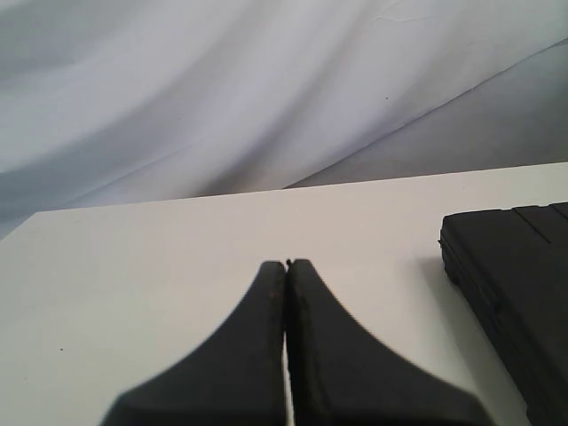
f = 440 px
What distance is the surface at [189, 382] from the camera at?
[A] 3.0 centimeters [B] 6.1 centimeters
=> B
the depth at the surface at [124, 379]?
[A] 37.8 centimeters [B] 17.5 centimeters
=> A
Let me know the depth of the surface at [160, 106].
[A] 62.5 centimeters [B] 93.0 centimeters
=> B
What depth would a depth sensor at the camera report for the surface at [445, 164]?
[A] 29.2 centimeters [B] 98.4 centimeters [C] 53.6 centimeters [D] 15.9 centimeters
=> B
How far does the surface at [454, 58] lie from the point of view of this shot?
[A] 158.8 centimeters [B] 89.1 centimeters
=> B
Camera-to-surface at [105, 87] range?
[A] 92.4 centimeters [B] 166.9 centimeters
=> A
